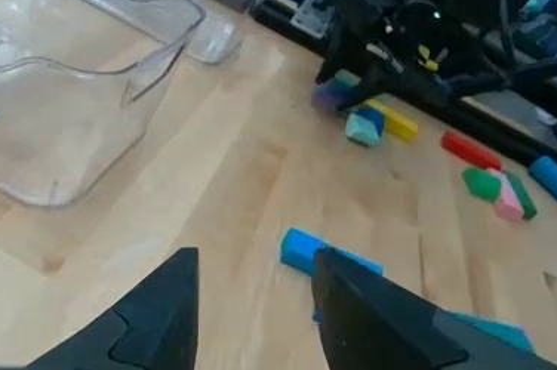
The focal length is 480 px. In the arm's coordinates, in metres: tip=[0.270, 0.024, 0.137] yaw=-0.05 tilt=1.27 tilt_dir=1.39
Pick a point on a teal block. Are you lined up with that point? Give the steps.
Teal block: at (360, 129)
Going straight down, the gripper lands: below the picture
Offset right in the picture ≈ 0.207 m
Offset up in the picture ≈ 0.364 m
Picture right, in the arm's axes = (cos(yaw), sin(yaw)) = (cos(-0.05), sin(-0.05)) = (0.999, -0.050)
Picture up, in the arm's axes = (-sin(yaw), cos(yaw)) = (0.050, 0.999)
Move = offset right × picture right + offset up × picture up = 0.207 × (0.999, -0.050) + 0.364 × (0.050, 0.999) = (0.225, 0.353) m
New position = tip + move = (0.270, 0.024) + (0.225, 0.353) = (0.495, 0.377) m
Distance to move = √(0.225² + 0.353²) = 0.419 m
Lined up (within 0.02 m)? 0.419 ≥ 0.02, so no
